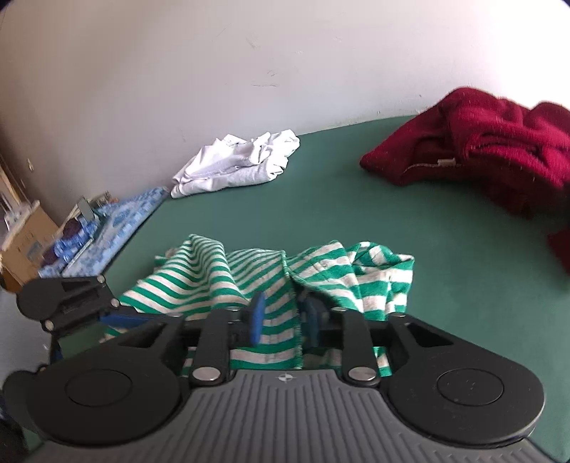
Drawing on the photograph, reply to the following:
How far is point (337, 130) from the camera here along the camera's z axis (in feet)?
1.600

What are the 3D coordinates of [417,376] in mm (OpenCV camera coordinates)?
(31, 35, 52)

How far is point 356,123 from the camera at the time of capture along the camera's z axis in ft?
1.581

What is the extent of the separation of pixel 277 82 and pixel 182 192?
0.964 feet

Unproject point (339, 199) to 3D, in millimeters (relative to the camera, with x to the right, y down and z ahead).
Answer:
(61, -39, 315)

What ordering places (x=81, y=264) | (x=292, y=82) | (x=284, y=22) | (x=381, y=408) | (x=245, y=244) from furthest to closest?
(x=81, y=264) > (x=292, y=82) > (x=284, y=22) > (x=245, y=244) > (x=381, y=408)

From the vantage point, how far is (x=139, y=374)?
0.167 feet

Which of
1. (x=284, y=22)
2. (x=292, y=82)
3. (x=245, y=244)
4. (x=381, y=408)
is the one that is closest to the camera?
(x=381, y=408)

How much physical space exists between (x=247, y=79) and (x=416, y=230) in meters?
0.452

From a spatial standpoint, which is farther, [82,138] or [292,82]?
[82,138]

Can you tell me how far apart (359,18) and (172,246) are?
1.630 ft

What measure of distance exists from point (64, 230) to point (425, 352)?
1.144 m

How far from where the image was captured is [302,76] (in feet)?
1.462

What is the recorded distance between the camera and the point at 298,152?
46.8cm

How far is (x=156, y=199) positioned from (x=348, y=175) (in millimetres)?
532

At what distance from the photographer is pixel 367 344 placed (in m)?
0.069

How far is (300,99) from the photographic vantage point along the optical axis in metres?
0.484

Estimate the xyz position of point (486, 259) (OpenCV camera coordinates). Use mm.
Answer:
(165, 23, 174)

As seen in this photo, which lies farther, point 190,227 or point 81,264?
point 81,264

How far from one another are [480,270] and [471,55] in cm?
40.2

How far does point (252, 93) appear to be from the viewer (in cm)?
50.1

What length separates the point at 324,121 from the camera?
1.643 ft

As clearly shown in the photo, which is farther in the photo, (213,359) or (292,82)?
(292,82)
